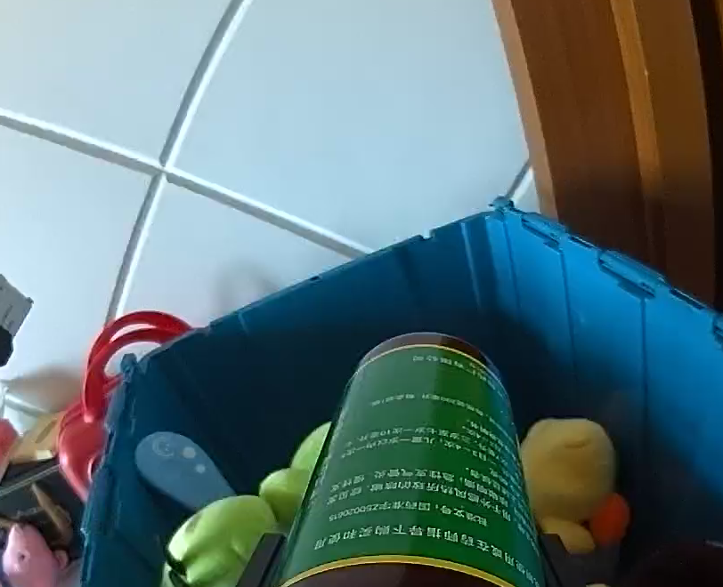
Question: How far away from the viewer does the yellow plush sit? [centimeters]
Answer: 37.2

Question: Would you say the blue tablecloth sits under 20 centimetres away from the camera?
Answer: not in the image

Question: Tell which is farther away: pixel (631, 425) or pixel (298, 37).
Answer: pixel (298, 37)

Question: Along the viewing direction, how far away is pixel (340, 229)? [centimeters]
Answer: 71.4

